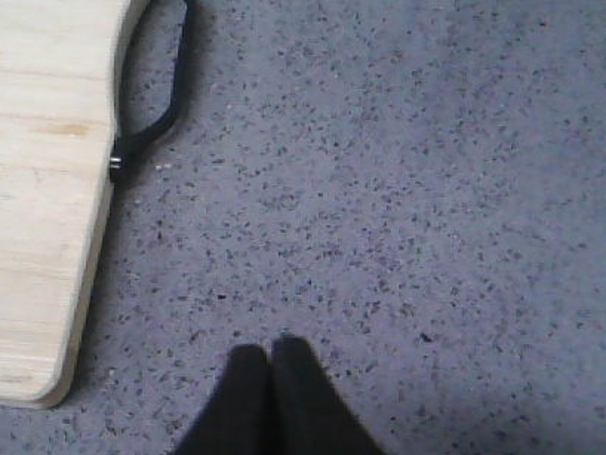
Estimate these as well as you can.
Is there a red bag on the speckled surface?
No, there is no red bag in view.

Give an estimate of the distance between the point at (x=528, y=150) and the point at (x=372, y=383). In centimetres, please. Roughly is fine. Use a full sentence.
The vector from the point at (x=528, y=150) to the point at (x=372, y=383) has a length of 11 centimetres.

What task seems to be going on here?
Possibly reaching for a wooden board

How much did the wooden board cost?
Can't tell from the photo

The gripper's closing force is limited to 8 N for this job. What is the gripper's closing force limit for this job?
8 N

